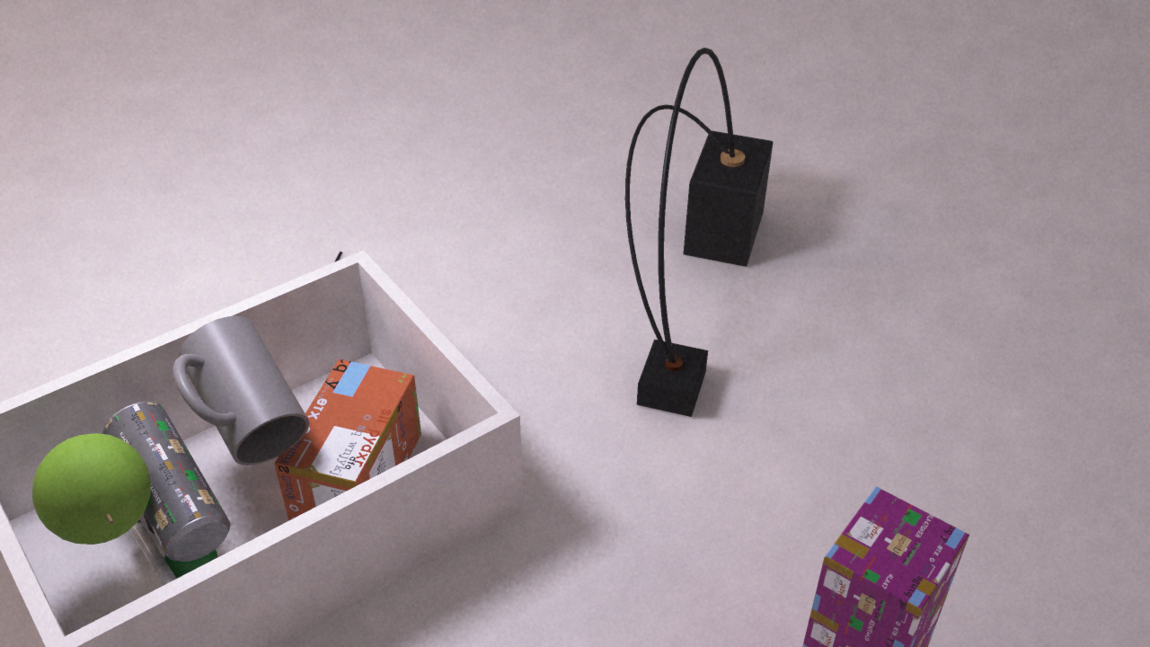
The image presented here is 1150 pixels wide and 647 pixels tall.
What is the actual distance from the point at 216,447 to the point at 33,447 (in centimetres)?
15.5

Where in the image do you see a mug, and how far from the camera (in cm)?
(239,390), 94.7 cm

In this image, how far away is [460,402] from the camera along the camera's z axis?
3.407 feet

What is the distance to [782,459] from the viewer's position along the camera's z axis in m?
1.098

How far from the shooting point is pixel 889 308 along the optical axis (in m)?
1.251

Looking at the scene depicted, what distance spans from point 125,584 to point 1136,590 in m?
0.835

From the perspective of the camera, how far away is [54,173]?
141.5 cm

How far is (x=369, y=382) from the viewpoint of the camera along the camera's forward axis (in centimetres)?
105.3

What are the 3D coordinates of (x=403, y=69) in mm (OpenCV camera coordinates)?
(-226, -336, 1592)

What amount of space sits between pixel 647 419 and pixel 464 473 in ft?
0.750

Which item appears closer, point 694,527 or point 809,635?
point 809,635

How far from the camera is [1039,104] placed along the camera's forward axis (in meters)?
1.539

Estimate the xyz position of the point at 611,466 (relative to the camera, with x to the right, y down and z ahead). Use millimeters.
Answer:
(33, 130, 1091)

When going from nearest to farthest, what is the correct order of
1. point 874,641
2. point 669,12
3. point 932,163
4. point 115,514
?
point 874,641 < point 115,514 < point 932,163 < point 669,12

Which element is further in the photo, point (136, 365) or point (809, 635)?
point (136, 365)

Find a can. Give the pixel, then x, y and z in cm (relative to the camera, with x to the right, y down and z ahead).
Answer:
(172, 483), at (-31.5, 12.6, 94.2)

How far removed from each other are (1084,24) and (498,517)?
3.862ft

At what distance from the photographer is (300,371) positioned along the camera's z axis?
1.148 metres

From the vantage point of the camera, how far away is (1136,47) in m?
1.647
